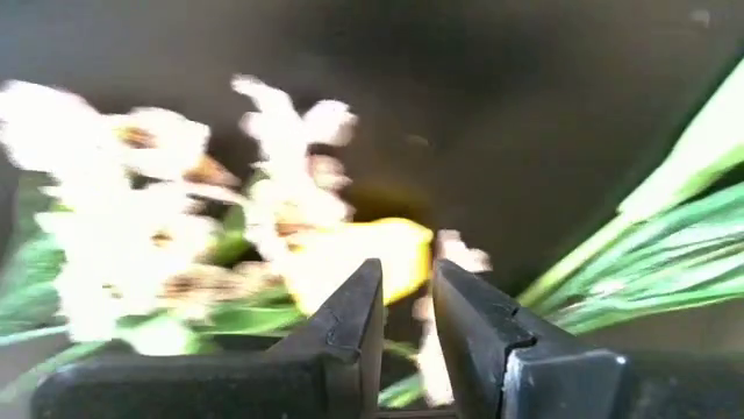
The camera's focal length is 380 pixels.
[request] I want to know the distance between the gripper fingertips and the stem at (621, 222). Round it.
[reply] 3in
[request] I need to know whether the yellow tulip at (391, 239) is less than 2.6in from the hand's fingertips.
[reply] yes
[request] does the tool need to go right to center on the leaf at (249, 320)
[reply] no
[request] What's the range from the camera to the leaf at (249, 320)? Round it.
[reply] 6in
[request] need the TCP aimed at the leaf at (249, 320), camera frame up or down?
[reply] down
